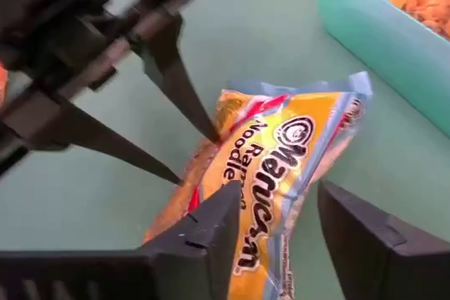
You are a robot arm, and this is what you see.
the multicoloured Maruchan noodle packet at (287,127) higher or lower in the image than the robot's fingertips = higher
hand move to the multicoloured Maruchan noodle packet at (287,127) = right 0 cm, up 2 cm and forward 4 cm
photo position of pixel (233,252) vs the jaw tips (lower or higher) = lower
